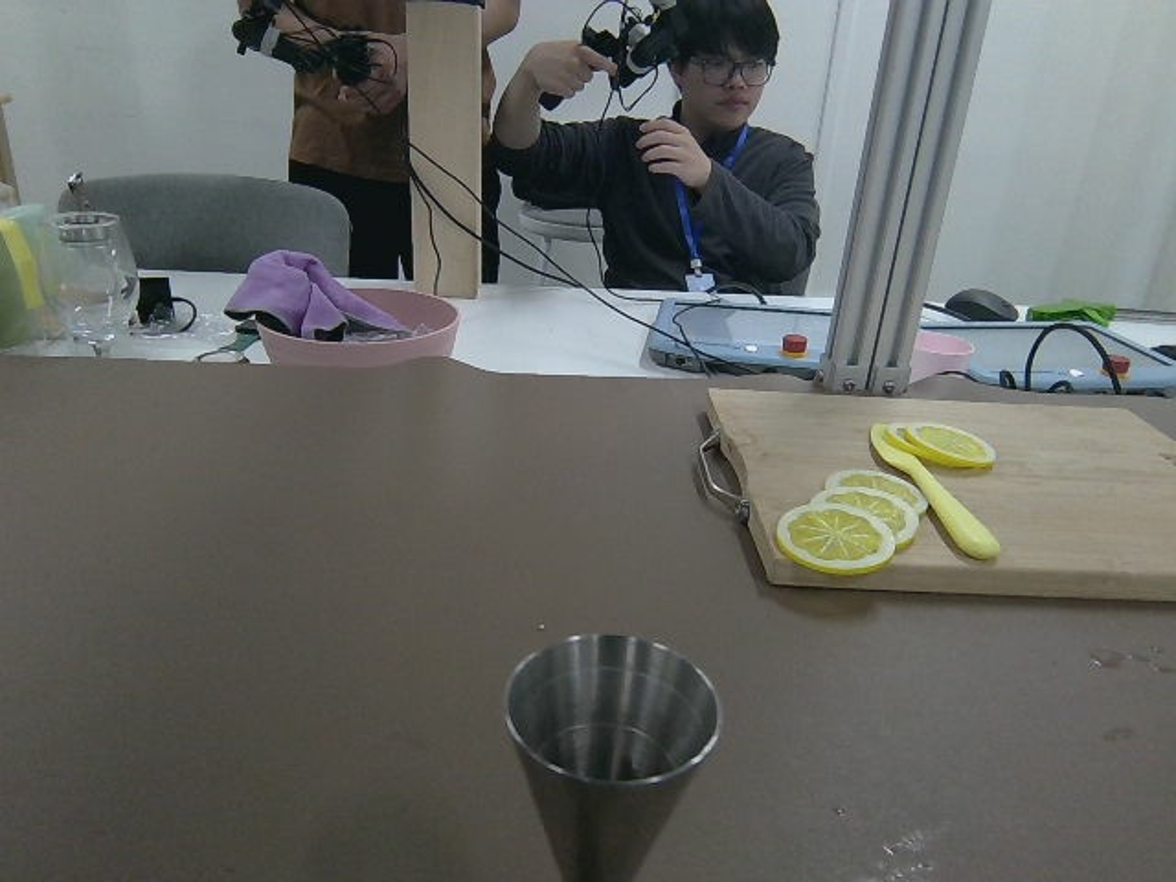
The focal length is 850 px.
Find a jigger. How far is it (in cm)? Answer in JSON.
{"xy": [614, 717], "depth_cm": 21.0}
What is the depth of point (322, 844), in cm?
28.6
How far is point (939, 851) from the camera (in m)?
0.297
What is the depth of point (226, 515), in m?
0.474
